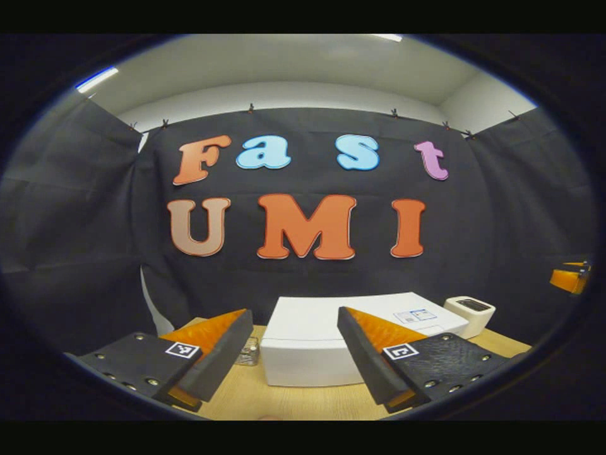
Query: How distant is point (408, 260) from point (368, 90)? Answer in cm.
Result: ~105.5 cm
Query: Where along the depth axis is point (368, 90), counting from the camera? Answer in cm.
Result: ~87.4 cm
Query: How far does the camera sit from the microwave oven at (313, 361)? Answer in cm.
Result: ~31.1 cm
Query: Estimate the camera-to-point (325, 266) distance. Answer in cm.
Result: ~72.6 cm
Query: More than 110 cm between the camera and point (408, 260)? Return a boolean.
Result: false
